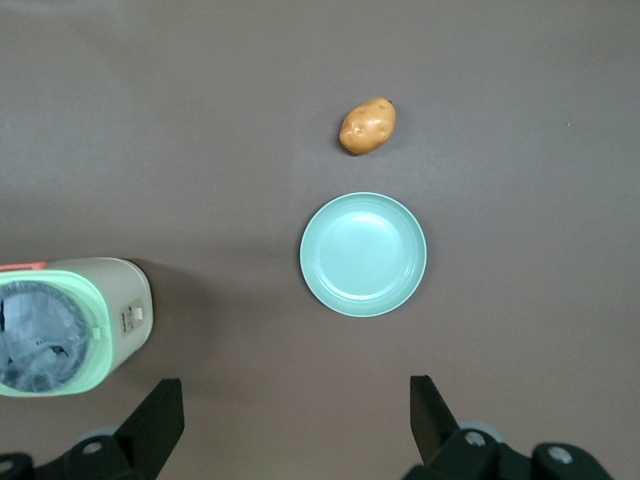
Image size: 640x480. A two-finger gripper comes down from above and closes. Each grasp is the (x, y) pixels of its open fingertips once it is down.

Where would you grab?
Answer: [[353, 104], [381, 152]]

